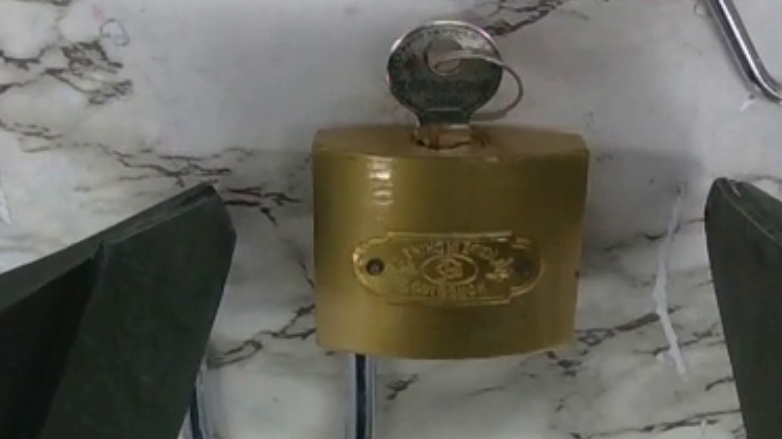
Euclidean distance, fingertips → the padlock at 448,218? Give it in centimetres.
1.4 cm.
